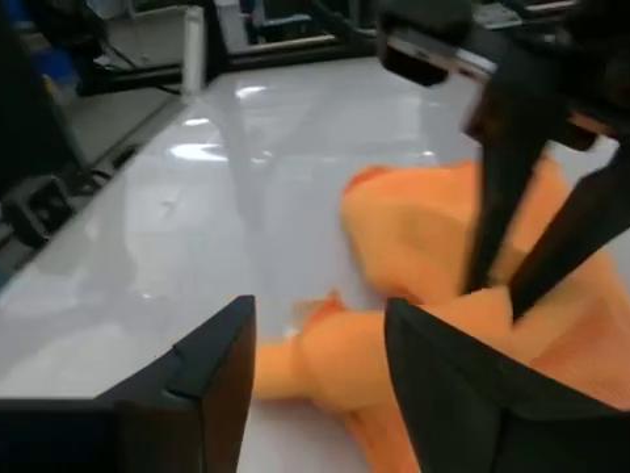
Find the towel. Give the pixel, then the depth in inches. (439, 268), 8.8 inches
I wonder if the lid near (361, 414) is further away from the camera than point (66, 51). I don't see any lid in this image.
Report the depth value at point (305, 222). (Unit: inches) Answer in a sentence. Point (305, 222) sits about 12.7 inches away.
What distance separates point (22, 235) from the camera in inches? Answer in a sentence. The depth is 13.2 inches.
